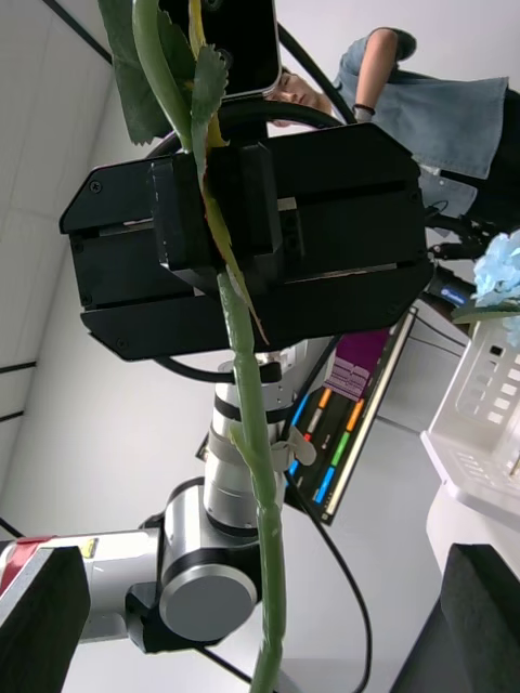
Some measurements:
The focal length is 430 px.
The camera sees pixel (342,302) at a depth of 0.13 m.
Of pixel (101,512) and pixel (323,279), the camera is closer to pixel (323,279).
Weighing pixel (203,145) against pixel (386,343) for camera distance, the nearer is pixel (203,145).
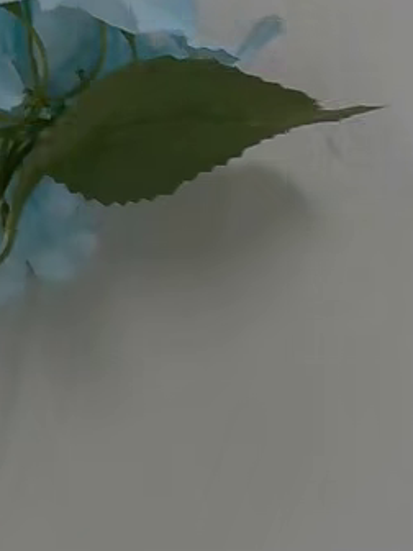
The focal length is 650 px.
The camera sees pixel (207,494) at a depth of 0.22 m.
